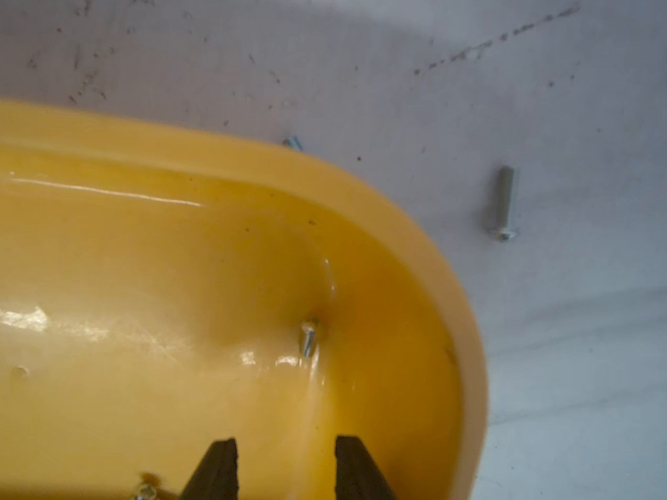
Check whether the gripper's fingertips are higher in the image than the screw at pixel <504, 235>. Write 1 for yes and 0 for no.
0.

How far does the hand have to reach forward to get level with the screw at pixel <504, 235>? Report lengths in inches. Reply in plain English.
Approx. 2.2 inches.

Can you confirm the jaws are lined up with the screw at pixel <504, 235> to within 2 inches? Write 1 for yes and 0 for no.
0

